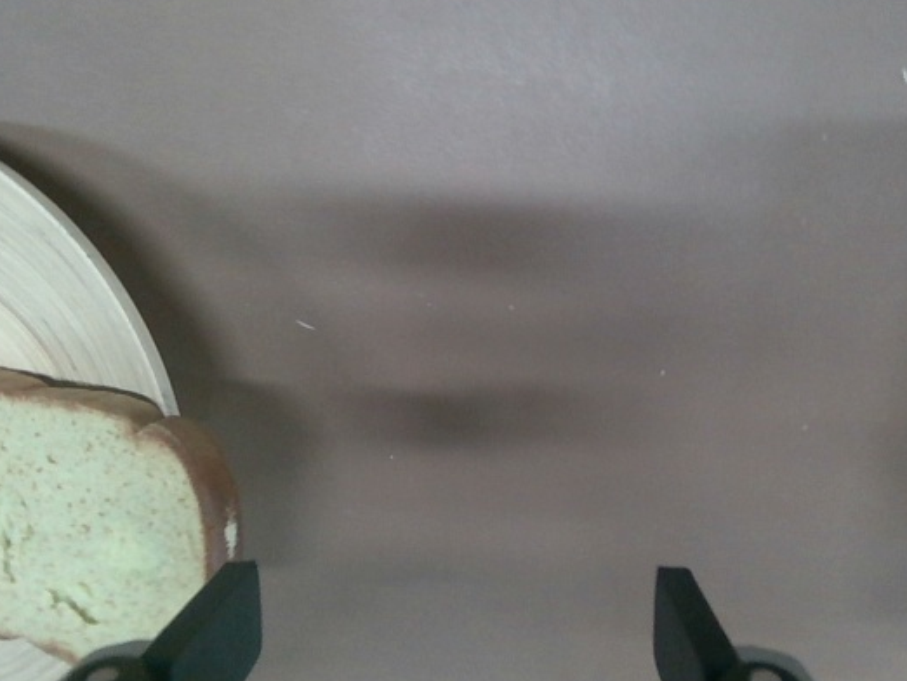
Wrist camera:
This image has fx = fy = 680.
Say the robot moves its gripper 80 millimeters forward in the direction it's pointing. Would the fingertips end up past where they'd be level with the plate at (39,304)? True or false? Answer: False.
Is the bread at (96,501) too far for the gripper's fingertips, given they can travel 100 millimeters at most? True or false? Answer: True.
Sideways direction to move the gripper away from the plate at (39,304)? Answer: right
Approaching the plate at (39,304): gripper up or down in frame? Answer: up
